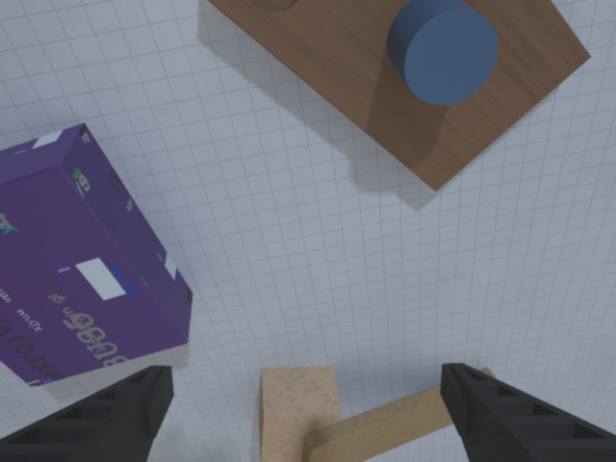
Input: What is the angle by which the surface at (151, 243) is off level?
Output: 90°
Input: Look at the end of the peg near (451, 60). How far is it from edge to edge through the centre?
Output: 3.0 centimeters
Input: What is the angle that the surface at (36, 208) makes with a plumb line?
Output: 90°
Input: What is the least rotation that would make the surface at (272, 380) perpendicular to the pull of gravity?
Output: 90°
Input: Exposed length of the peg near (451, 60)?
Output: 2.3 centimeters
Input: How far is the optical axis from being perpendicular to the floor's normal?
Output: 52°
